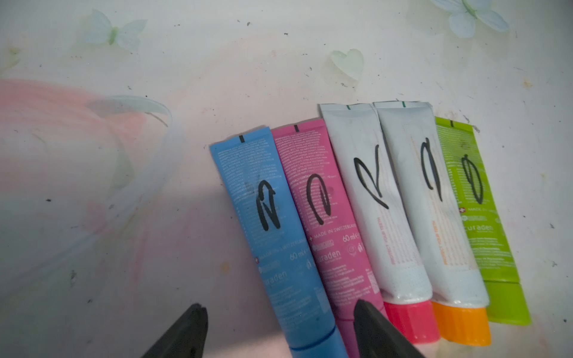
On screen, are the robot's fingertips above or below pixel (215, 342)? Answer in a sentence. The robot's fingertips appear above pixel (215, 342) in the photo.
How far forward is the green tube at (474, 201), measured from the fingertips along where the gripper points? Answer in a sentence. Counting only the direction the gripper points, the green tube at (474, 201) is ahead of the jaw tips by 6.5 cm.
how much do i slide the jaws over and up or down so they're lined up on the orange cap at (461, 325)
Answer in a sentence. Relative to where the gripper currently aims, the orange cap at (461, 325) lies 10.6 cm right and 3.0 cm down.
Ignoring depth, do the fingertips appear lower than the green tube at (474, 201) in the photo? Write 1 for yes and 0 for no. 1.
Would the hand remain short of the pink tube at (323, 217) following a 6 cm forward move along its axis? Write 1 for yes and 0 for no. 0
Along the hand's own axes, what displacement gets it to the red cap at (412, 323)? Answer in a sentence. The hand-frame displacement from the fingertips to the red cap at (412, 323) is 7.3 cm right, 2.3 cm down and 0.6 cm forward.
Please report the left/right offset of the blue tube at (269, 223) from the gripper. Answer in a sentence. The lateral shift required before the jaws line up with the blue tube at (269, 223) is 0.7 cm left.
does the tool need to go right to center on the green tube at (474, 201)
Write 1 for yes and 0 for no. 1
